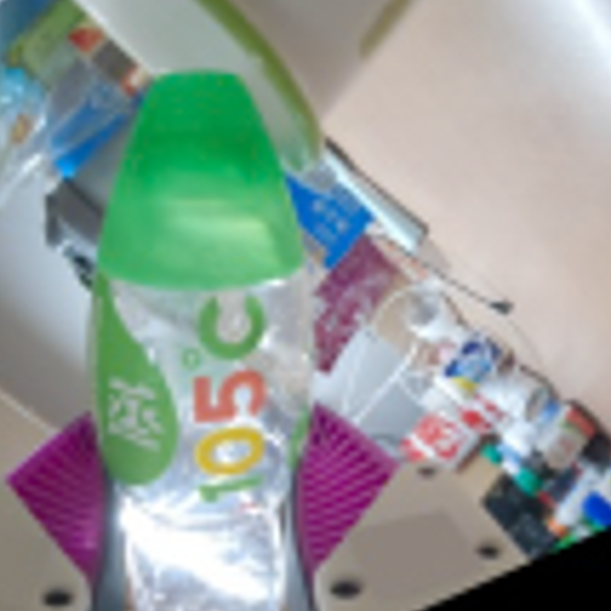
In this picture, how far from the camera is pixel x=8, y=19, in centimetres?
33.0
What's the depth to pixel x=151, y=2, in centimetres?
7.9
Range to pixel x=299, y=157, in centimetres?
10.5
which one is more distant pixel x=385, y=391 or pixel x=111, y=94
pixel x=385, y=391
